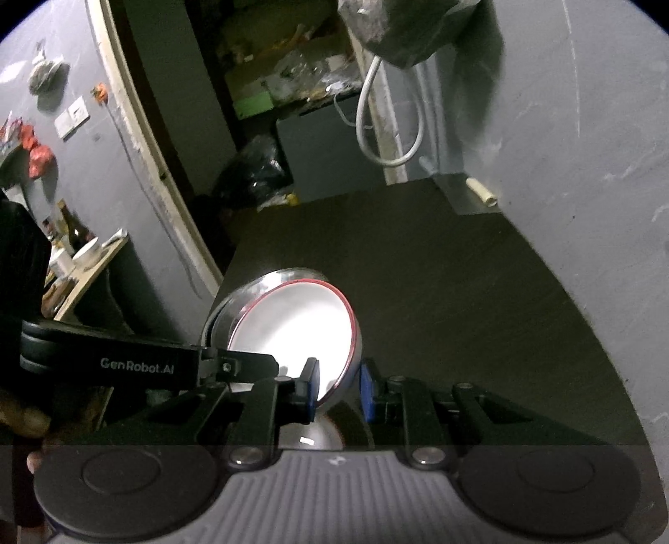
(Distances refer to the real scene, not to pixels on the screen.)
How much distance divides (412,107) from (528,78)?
52.9 centimetres

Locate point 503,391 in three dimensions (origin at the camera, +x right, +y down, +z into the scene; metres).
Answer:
(0.148, 0.092, 0.244)

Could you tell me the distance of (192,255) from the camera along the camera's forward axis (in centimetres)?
103.3

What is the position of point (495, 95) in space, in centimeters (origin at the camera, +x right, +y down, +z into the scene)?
(22.7, -28.5, 34.6)

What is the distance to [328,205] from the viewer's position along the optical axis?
0.630 metres

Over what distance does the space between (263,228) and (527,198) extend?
49.6 centimetres

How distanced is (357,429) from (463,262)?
10.17 inches

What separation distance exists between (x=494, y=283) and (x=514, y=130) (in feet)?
0.712

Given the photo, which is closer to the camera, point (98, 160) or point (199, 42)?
point (98, 160)

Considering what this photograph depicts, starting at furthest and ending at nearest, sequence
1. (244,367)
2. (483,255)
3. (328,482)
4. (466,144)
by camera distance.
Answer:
(466,144) > (483,255) > (244,367) > (328,482)

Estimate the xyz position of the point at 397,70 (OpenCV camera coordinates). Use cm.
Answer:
(15.1, -57.9, 66.1)

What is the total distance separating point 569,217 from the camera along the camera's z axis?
27.3 centimetres

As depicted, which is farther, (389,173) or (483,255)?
(389,173)

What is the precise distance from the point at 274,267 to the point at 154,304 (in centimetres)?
95.6

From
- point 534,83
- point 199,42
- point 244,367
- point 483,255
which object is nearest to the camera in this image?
point 244,367

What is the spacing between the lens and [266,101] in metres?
1.659

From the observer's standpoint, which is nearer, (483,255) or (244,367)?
(244,367)

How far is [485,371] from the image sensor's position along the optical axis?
26.6 centimetres

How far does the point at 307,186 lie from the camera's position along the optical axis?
50.19 inches

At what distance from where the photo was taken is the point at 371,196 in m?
0.614

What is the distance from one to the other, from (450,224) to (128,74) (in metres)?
1.052

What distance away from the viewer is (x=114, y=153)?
74.9 cm

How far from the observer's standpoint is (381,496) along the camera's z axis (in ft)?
0.143
